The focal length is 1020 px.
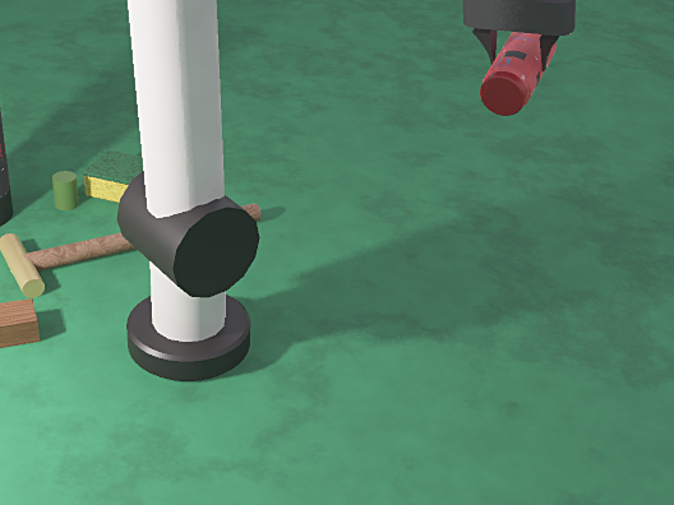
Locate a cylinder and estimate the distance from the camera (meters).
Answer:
(65, 190), 1.365 meters

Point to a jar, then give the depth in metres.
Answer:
(513, 74), 1.245 metres

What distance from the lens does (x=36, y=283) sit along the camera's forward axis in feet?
3.946

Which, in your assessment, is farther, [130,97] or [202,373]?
[130,97]

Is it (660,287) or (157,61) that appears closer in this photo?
(157,61)

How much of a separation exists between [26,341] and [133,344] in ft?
0.422

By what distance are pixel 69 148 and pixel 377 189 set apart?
0.467 meters

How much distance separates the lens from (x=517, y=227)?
4.677ft

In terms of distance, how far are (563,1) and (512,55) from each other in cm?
9.5

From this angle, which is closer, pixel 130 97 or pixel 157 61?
pixel 157 61

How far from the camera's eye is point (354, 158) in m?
1.565

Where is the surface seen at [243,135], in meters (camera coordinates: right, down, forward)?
(-0.148, -0.184, 1.605)

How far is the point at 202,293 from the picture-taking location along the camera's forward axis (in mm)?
1051

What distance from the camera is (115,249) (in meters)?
1.286

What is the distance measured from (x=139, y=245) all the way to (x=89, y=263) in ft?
0.803

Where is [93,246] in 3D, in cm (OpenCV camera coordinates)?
(-30.4, -0.7, 127.3)

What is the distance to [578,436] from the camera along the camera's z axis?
107.3 centimetres

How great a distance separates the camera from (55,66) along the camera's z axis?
177.7 cm

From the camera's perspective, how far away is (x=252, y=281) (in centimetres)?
127.2
